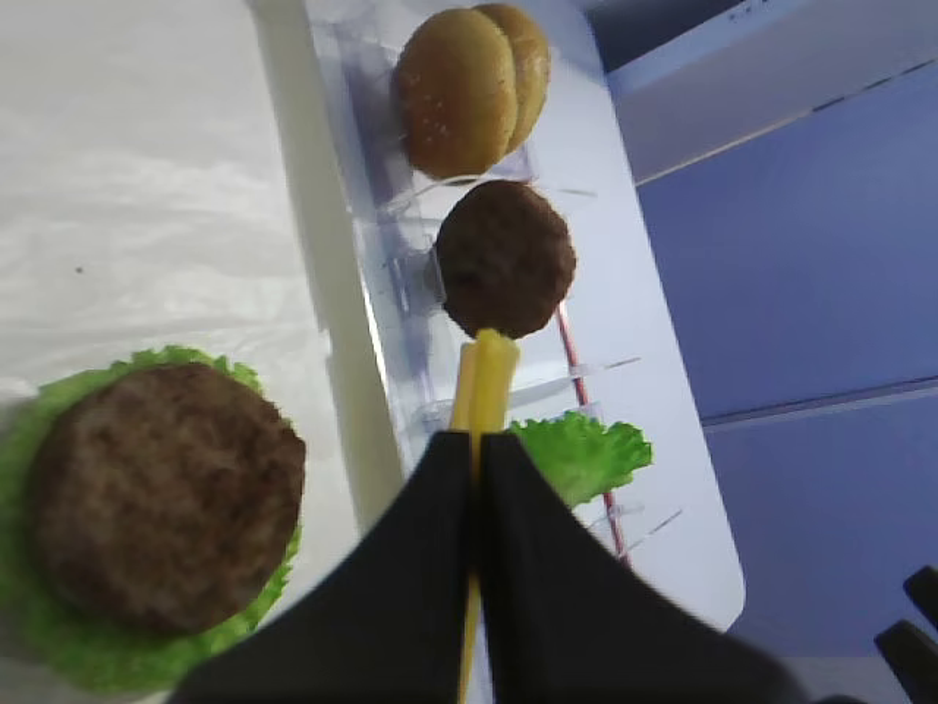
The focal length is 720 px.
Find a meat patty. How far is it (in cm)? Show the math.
Position in the image: (167, 477)
Edge pixels: (47, 439), (283, 557)
Span in the image = √((283 − 47)² + (557 − 439)²) = 264 px
True span ≈ 8.8 cm
Distance = focal length × true span ÷ span in the image = 720 × 8.8 ÷ 264 = 24.0 cm
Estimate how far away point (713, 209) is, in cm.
118.1
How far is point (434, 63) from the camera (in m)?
0.378
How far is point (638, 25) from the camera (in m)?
0.750
